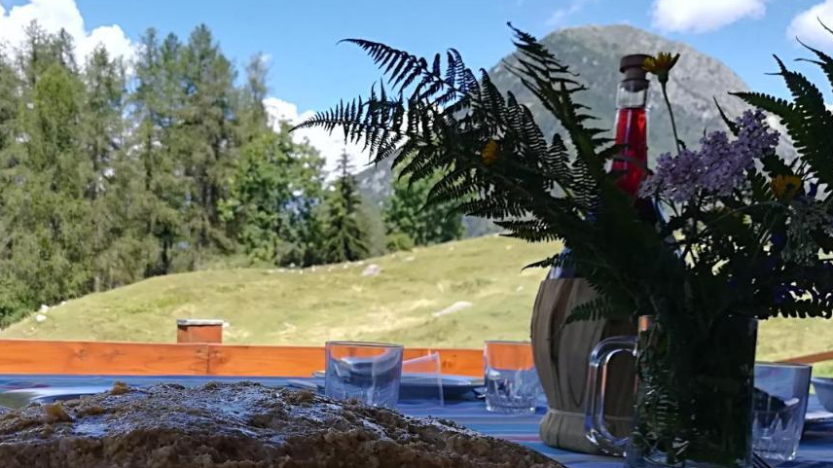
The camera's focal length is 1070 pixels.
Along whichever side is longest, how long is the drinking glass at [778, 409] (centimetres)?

Roughly 9.6cm.

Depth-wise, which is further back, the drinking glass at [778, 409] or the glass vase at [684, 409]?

It would be the drinking glass.

